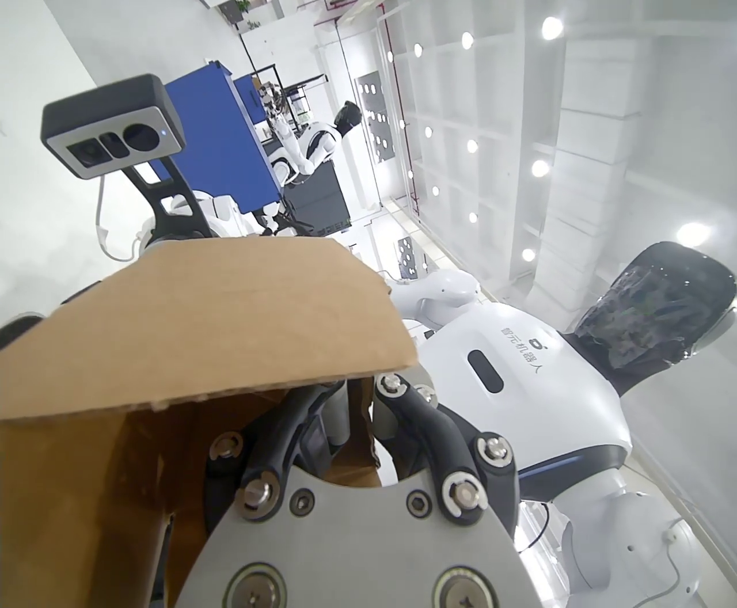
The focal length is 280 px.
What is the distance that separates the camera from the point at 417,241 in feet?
21.976

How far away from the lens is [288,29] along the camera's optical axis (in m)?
4.925

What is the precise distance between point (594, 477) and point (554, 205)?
4888 millimetres

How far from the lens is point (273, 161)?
227.2 cm

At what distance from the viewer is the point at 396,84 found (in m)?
5.727

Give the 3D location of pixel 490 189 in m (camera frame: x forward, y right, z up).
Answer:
(4.710, 2.300, 2.112)

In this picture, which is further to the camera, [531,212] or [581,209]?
[531,212]

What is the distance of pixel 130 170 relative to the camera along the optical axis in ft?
0.564

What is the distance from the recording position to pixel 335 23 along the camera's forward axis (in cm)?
529.5

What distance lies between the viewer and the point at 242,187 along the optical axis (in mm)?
1370

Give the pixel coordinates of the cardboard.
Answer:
(201, 311)

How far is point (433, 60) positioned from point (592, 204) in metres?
3.591

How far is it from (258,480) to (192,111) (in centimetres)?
158.7

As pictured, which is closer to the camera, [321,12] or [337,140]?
[337,140]

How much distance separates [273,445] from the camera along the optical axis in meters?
0.069

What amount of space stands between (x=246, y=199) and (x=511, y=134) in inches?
165.41

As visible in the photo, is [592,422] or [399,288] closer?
[592,422]

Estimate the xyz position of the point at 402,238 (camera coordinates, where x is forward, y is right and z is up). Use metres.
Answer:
(6.809, 1.092, 1.789)
